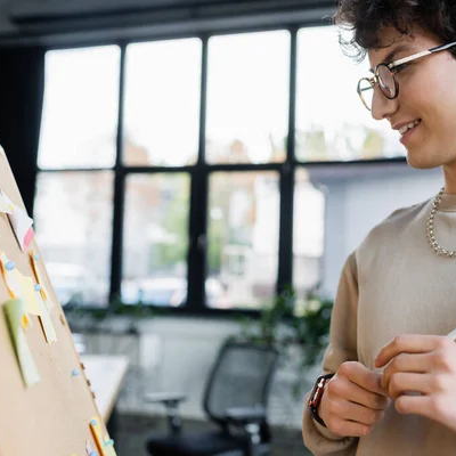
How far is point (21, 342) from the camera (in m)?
0.573
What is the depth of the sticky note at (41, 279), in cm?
81.0
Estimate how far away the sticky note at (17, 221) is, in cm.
75.2
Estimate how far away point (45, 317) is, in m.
0.740
